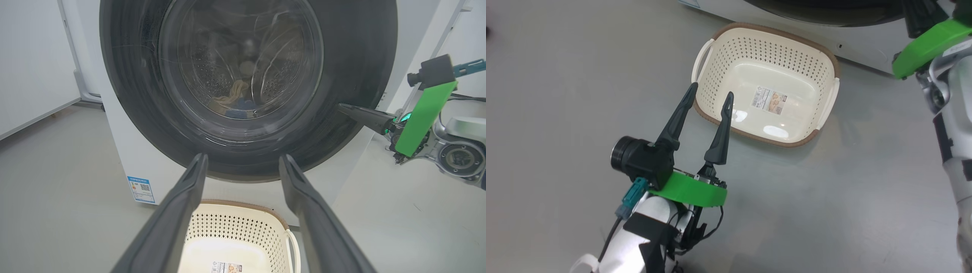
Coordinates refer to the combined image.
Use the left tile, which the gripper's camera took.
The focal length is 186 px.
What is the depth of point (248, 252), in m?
0.516
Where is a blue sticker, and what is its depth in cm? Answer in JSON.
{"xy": [141, 189], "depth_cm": 55.9}
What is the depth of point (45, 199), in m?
0.604
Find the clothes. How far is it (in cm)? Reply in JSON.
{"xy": [232, 97], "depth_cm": 41.9}
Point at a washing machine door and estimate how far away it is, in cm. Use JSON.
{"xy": [133, 95], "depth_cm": 35.4}
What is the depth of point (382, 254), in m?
0.546
